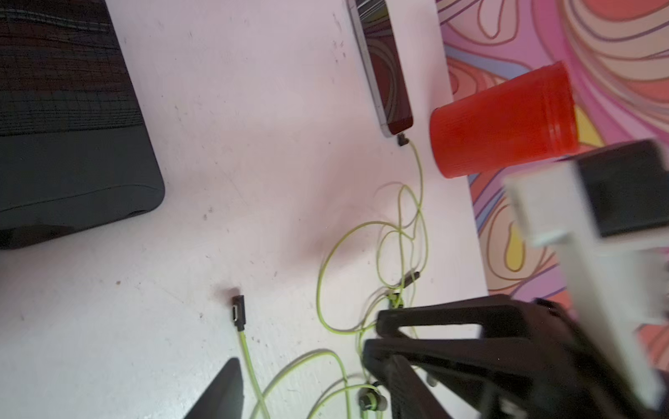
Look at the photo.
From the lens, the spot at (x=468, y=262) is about 48.5cm away.
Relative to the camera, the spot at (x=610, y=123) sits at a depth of 44.2cm.
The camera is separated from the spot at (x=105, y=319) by 12.5cm.
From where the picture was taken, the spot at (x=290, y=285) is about 20.8cm away.
